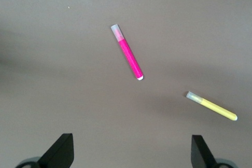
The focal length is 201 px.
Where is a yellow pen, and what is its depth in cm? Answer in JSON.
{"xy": [211, 106], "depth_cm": 46.4}
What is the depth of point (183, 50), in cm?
44.6
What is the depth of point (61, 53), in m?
0.45
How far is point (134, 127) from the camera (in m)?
0.49
